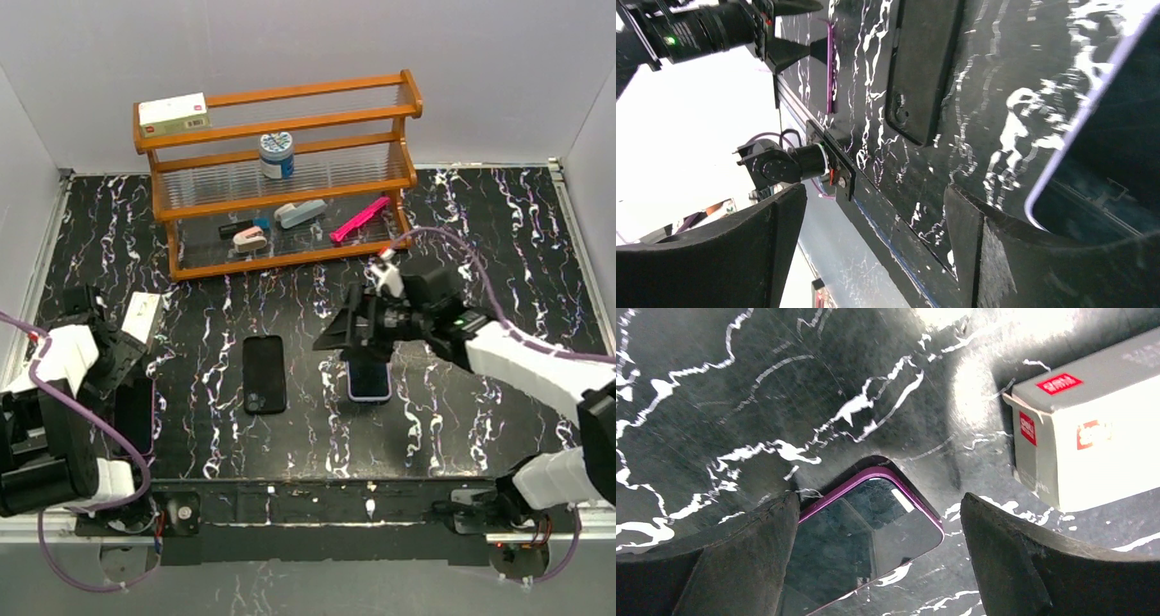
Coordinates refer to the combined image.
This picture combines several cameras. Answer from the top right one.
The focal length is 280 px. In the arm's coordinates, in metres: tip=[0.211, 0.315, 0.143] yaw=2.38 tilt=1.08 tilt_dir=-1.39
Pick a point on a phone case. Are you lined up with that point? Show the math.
Phone case: pixel (924, 70)
Where the gripper would land, going straight down: (1012, 149)
Offset right in the picture ≈ -0.098 m
Offset up in the picture ≈ 0.056 m
Picture right, in the arm's axes = (cos(yaw), sin(yaw)) = (cos(2.38), sin(2.38)) = (-0.724, 0.690)
Picture up, in the arm's axes = (-sin(yaw), cos(yaw)) = (-0.690, -0.724)
Move = offset right · picture right + offset up · picture up = -0.098 · (-0.724, 0.690) + 0.056 · (-0.690, -0.724) = (0.032, -0.108) m
Goal = tip + move = (0.211, 0.315) + (0.032, -0.108) = (0.243, 0.207) m
Distance to move = √(0.032² + (-0.108)²) = 0.113 m
Lined up (within 0.02 m)? 0.113 ≥ 0.02, so no
